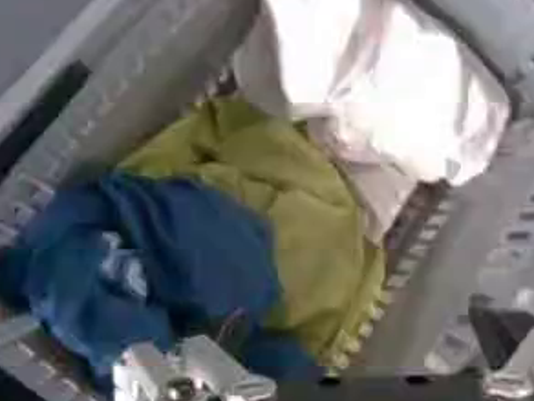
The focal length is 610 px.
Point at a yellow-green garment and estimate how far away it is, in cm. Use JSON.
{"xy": [229, 147], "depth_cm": 48.0}
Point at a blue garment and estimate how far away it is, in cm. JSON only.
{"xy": [139, 262], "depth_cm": 37.3}
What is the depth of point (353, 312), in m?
0.491
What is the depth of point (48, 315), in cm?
34.4
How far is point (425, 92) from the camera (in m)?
0.466
